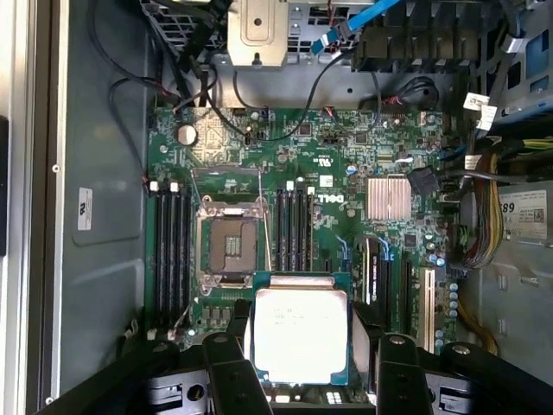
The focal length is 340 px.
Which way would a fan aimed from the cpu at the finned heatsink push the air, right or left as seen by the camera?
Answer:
right
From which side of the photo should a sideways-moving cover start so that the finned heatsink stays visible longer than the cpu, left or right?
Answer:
left
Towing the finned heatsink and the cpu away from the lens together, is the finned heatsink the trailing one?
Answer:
no
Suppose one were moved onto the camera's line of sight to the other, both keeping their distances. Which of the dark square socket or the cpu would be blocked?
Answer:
the dark square socket
